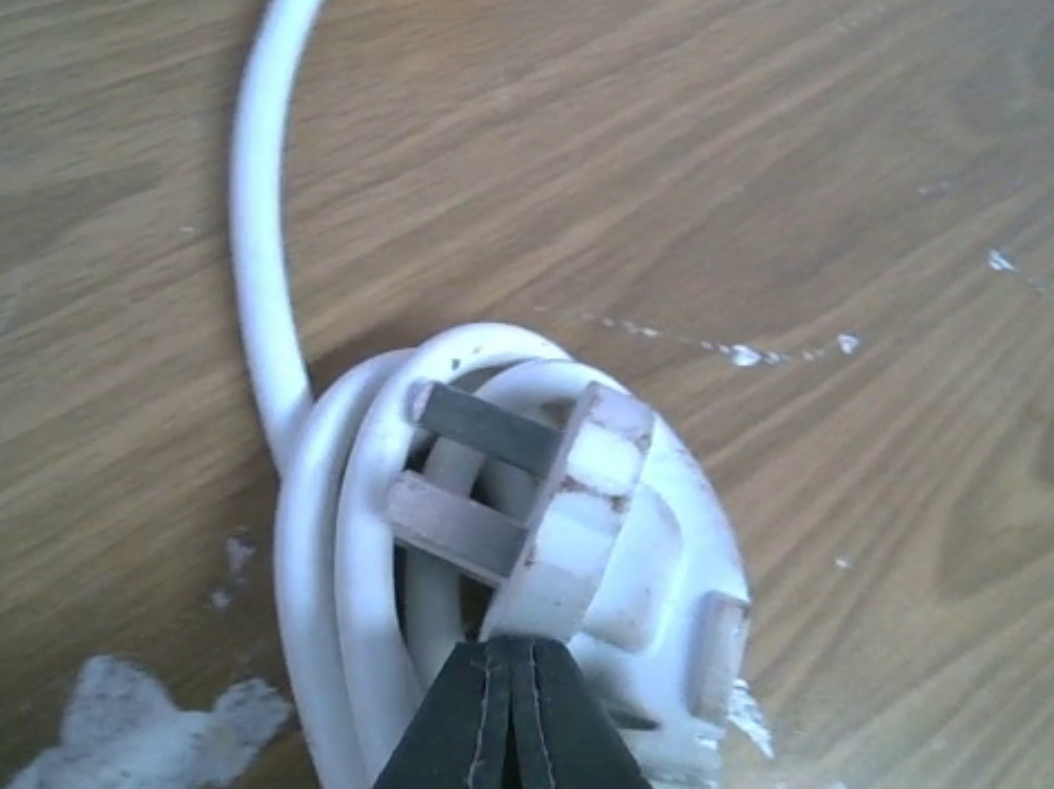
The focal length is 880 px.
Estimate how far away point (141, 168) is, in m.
0.14
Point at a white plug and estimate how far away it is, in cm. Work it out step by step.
Location: (618, 565)
Edge pixels: (426, 389), (734, 679)
Size in pixels = √((734 − 426)² + (679 − 389)²) = 423 px
True size ≈ 5.1 cm
Distance = focal length × true size ÷ size in pixels = 880 × 5.1 ÷ 423 = 10.6 cm
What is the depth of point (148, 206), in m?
0.13
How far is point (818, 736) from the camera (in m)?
0.13
